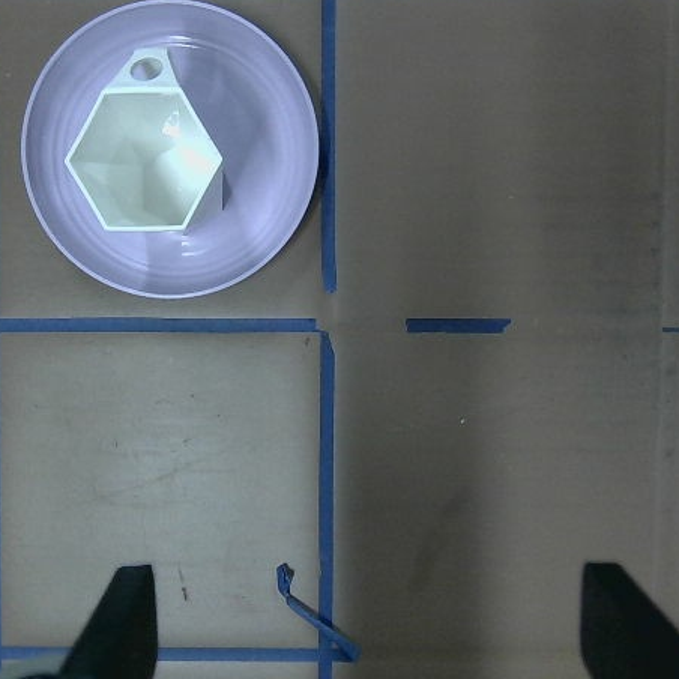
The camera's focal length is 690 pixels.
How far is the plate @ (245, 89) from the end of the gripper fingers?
Around 397 mm.
